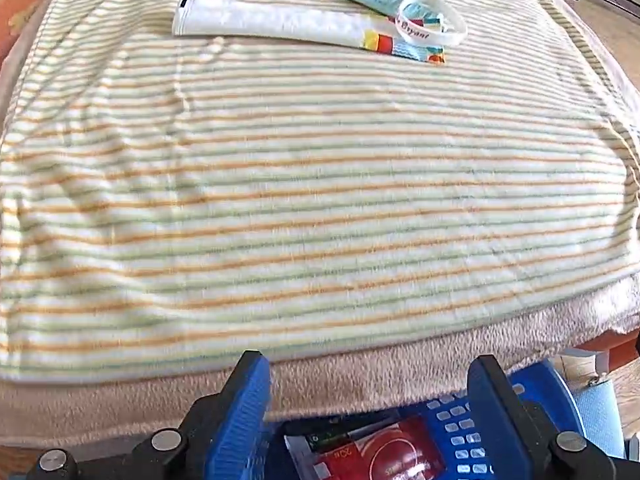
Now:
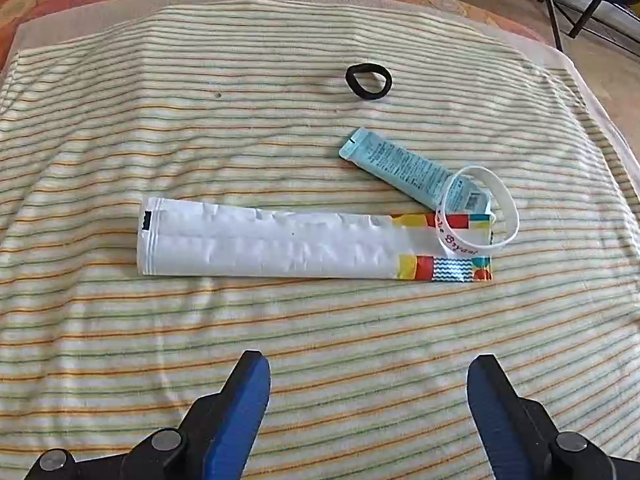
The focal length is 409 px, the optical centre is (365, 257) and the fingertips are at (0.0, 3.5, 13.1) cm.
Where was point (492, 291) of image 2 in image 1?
[445, 69]
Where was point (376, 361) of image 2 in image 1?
[341, 86]
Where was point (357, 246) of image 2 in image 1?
[332, 23]
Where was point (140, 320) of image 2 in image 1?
[167, 58]
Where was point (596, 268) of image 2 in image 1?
[551, 87]
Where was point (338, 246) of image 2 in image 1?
[317, 21]
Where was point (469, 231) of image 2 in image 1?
[423, 27]
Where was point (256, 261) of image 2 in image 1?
[257, 24]
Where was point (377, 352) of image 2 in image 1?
[343, 82]
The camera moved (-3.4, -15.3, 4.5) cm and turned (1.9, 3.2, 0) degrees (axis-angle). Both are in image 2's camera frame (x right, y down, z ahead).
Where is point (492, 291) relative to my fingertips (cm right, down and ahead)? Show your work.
Match in image 1: (445, 69)
Lens distortion: too large to triangulate
Depth ≈ 24.3 cm
Right of the camera ≈ 7.9 cm
Down from the camera ≈ 2.1 cm
Offset = (right, down, depth) − fingertips = (7.9, 2.1, 24.3) − (0.0, 3.5, 13.1) = (7.9, -1.4, 11.2) cm
Between the fingers? no
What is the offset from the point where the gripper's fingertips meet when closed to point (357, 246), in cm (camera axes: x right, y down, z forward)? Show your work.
Match in image 1: (332, 23)
Lens distortion: too large to triangulate
Depth ≈ 21.4 cm
Right of the camera = (x − centre x) × depth ÷ focal length = (357 − 365) × 21.4 ÷ 409 = -0.4 cm
Down from the camera = (y − centre y) × depth ÷ focal length = (246 − 257) × 21.4 ÷ 409 = -0.6 cm
Offset = (right, down, depth) − fingertips = (-0.4, -0.6, 21.4) − (0.0, 3.5, 13.1) = (-0.4, -4.1, 8.3) cm
Between the fingers? no
